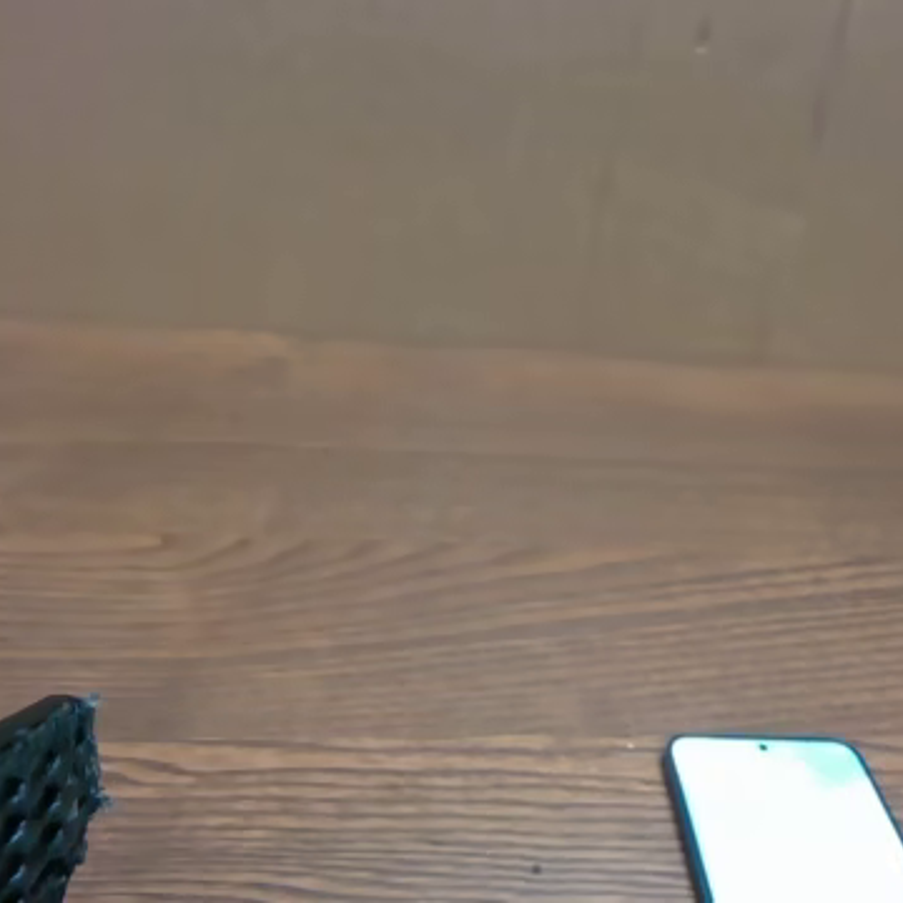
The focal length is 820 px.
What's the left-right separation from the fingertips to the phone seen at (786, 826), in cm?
10.2 centimeters to the right, roughly.
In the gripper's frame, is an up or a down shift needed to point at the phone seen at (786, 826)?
You'd move down.
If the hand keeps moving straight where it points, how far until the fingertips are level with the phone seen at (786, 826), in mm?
124 millimeters along the approach axis.
